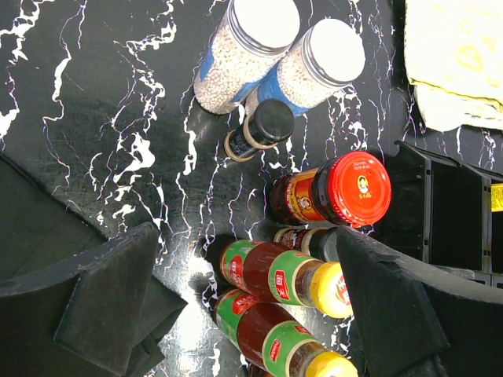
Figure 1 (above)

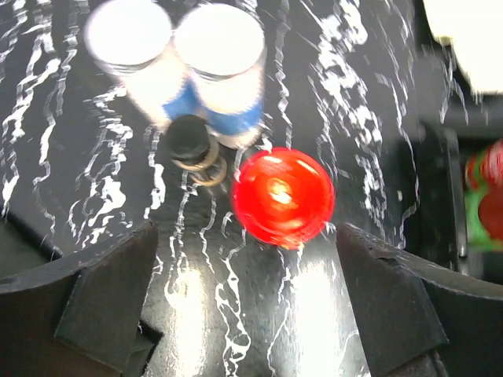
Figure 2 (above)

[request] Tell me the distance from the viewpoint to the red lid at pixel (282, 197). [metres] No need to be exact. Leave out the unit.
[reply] 0.20
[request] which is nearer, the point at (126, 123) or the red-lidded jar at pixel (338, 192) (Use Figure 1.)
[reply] red-lidded jar at pixel (338, 192)
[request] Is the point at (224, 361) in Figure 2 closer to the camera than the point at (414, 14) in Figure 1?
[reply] Yes
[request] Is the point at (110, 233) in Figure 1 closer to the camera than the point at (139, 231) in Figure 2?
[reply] No
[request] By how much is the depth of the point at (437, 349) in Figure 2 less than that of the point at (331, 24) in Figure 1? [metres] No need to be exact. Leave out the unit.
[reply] 0.19
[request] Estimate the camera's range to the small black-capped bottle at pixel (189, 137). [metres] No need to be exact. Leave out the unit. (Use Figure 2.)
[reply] 0.25
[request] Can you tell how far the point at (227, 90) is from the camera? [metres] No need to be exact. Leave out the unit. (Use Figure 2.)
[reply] 0.23
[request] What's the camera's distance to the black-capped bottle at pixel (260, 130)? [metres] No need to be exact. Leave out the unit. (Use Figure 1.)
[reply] 0.27
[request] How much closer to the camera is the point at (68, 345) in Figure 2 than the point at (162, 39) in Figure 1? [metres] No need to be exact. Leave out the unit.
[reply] 0.28
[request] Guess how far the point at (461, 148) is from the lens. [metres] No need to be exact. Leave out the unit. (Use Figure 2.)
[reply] 0.33
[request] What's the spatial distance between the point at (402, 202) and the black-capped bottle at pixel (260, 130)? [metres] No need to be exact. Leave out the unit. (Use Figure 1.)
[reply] 0.26
